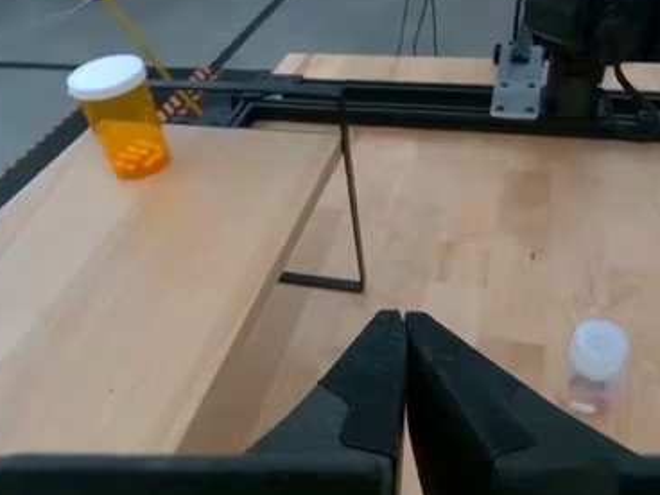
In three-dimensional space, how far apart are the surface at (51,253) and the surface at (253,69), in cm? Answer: 252.7 centimeters
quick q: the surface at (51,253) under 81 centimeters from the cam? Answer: yes
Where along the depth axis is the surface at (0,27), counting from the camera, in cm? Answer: 347.1 centimeters
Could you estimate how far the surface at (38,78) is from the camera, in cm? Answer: 289.5 centimeters
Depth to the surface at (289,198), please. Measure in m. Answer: 0.341 meters
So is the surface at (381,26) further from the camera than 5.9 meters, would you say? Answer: no
